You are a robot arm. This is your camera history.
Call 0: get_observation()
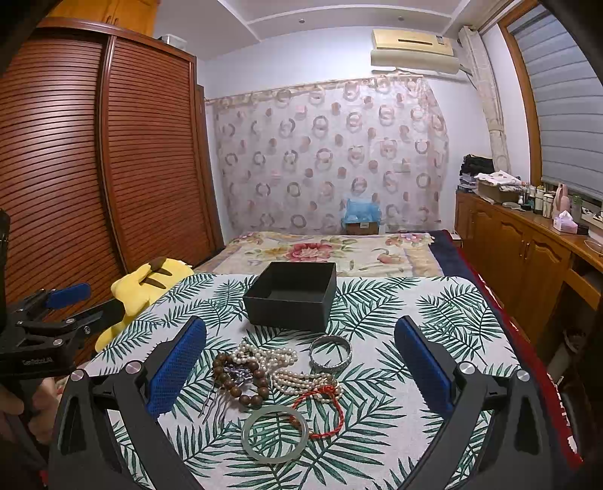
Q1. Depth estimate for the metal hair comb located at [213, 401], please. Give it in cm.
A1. 22.8 cm

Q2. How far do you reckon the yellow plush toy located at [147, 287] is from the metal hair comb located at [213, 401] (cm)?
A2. 61.6 cm

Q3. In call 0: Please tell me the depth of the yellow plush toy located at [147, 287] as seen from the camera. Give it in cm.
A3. 67.2 cm

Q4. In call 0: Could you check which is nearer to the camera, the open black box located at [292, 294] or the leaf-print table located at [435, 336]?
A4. The leaf-print table

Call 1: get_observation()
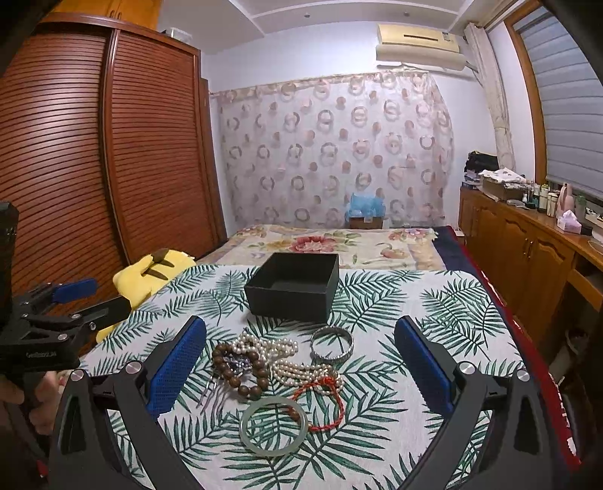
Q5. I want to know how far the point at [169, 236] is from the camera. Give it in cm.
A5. 108.5 cm

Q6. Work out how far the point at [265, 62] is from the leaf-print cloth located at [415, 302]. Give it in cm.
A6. 252.7 cm

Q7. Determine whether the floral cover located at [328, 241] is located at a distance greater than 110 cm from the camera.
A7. Yes

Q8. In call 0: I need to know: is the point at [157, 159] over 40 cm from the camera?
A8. Yes

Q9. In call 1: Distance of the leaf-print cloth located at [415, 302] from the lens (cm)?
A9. 34.5 cm

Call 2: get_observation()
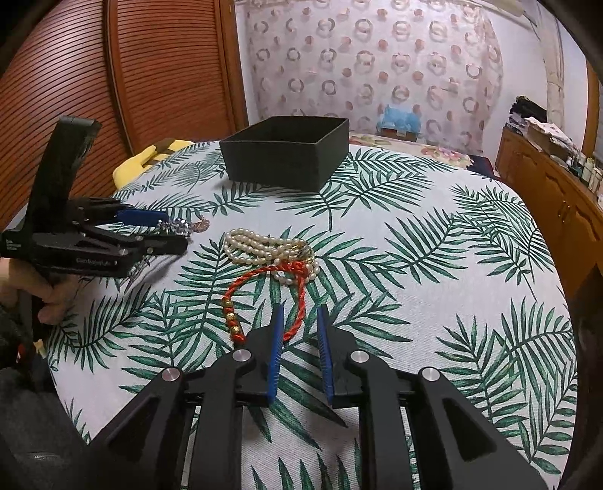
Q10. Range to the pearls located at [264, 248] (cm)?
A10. 18.4 cm

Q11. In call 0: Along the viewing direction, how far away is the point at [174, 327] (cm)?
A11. 37.0 cm

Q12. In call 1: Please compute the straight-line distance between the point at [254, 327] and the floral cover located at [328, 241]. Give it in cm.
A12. 108.1 cm

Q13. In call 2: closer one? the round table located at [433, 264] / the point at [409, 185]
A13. The round table located at [433, 264]

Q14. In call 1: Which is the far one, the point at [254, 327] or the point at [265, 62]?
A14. The point at [265, 62]

